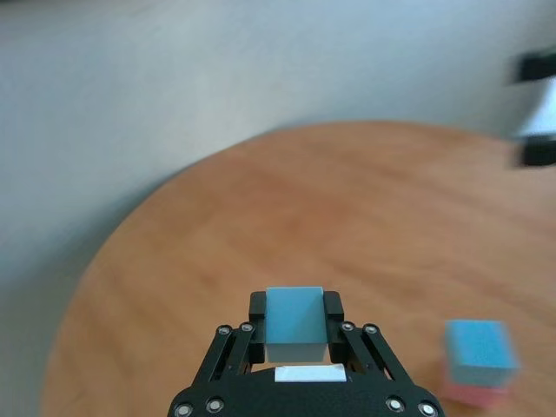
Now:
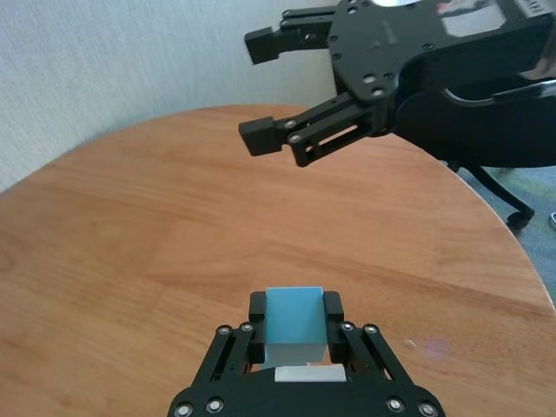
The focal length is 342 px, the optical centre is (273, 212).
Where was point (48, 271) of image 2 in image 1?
[236, 232]
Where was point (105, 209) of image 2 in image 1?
[286, 192]
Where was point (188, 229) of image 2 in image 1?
[362, 227]
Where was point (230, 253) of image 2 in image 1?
[404, 258]
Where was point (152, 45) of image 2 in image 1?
[345, 55]
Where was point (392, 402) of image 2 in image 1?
on the gripper
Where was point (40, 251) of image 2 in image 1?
[230, 214]
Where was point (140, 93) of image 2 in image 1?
[322, 96]
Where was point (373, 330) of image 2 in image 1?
on the gripper
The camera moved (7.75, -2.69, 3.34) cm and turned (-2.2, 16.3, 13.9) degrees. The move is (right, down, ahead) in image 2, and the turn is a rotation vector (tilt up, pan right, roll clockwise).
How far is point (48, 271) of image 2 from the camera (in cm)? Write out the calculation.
In image 1: (236, 232)
Lens distortion: small
Corrected for the turn = (236, 232) rotated by (2.2, -16.3, -13.9) degrees = (138, 241)
Parallax in x = 138 - 48 = 90 px
Pixels from centre = 138 - 273 = -135 px
Depth = (focal length * move right - pixels from centre * move ahead) / parallax = (342 * 7.75 - (-135) * 3.34) / 90 = (2650.5 - (-450.9)) / 90 = 3101.4 / 90 = 34.5 cm
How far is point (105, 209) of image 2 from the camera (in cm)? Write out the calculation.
In image 1: (286, 192)
Lens distortion: small
Corrected for the turn = (286, 192) rotated by (2.2, -16.3, -13.9) degrees = (181, 187)
Parallax in x = 181 - 105 = 76 px
Pixels from centre = 181 - 273 = -92 px
Depth = (focal length * move right - pixels from centre * move ahead) / parallax = (342 * 7.75 - (-92) * 3.34) / 76 = (2650.5 - (-307.28)) / 76 = 2957.78 / 76 = 38.9 cm
